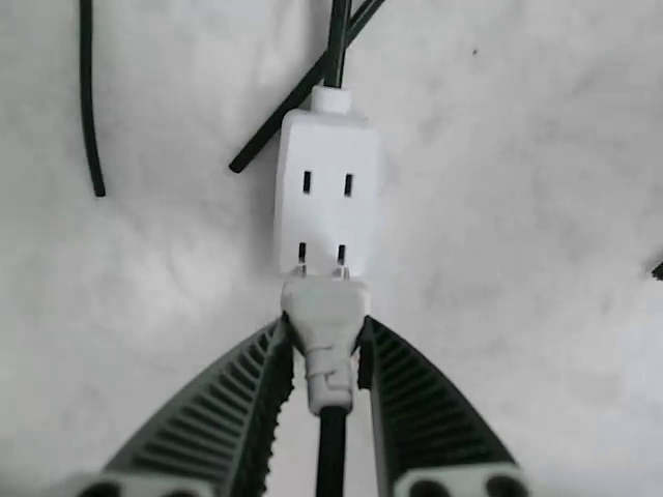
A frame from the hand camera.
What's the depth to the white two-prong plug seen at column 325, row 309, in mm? 122 mm
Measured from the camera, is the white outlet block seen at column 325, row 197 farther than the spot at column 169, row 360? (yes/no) no
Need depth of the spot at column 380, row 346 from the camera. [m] 0.115 m
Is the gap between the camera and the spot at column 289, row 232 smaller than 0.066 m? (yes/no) no
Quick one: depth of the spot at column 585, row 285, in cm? 17.2 cm
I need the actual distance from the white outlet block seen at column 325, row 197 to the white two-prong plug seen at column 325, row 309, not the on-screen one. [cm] 3.5 cm
